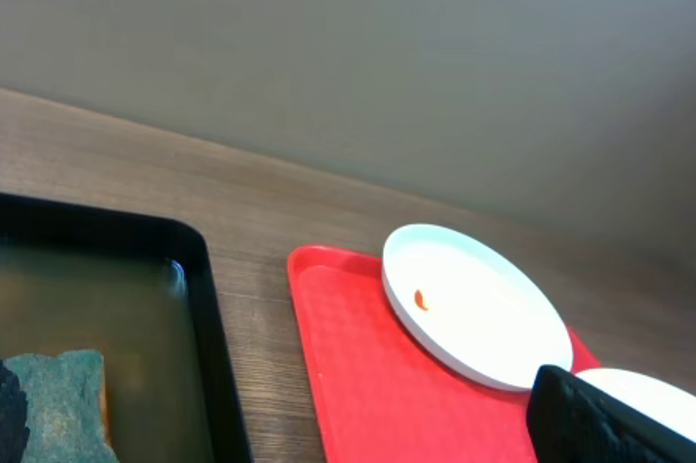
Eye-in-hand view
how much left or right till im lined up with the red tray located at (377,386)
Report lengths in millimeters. 71 millimeters right
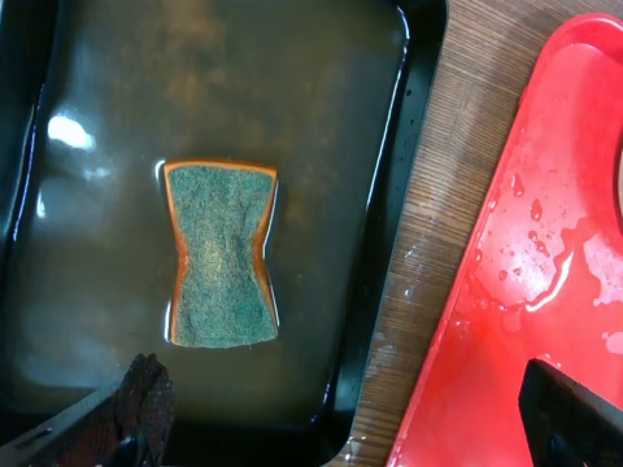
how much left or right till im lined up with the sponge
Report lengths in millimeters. 59 millimeters left
